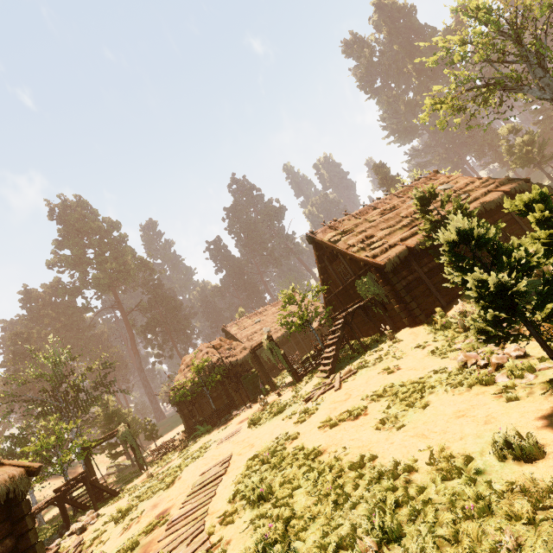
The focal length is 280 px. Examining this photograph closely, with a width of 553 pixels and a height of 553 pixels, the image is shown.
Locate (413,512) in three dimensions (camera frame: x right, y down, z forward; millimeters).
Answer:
(2018, 3482, 4074)

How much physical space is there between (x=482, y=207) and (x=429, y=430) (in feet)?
50.9

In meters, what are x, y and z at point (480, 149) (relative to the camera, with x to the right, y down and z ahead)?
(47.39, -29.36, 64.12)

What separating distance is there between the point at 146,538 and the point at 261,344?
1248cm

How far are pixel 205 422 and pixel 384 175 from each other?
52566 mm

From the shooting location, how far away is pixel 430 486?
14.5ft

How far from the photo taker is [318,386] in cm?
1296

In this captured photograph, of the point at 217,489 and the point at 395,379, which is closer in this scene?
the point at 217,489

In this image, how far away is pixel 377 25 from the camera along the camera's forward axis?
257 feet

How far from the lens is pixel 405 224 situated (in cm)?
1647

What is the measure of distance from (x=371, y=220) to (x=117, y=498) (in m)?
21.4

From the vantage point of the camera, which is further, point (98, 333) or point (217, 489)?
point (98, 333)

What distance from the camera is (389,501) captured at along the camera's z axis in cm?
441

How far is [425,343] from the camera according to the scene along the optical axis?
38.2 feet

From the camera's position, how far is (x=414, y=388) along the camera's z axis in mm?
8320

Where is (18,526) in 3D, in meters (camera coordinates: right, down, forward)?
(-6.70, 6.50, 7.19)

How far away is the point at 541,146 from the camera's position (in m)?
40.9

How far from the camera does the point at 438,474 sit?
4.49 metres

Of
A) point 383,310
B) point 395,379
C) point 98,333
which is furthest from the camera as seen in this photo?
point 98,333

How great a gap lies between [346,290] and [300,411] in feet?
31.2

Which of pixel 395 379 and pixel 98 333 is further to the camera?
pixel 98 333

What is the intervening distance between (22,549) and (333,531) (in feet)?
27.4

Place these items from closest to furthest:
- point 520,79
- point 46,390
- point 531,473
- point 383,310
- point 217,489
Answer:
point 531,473, point 217,489, point 383,310, point 520,79, point 46,390
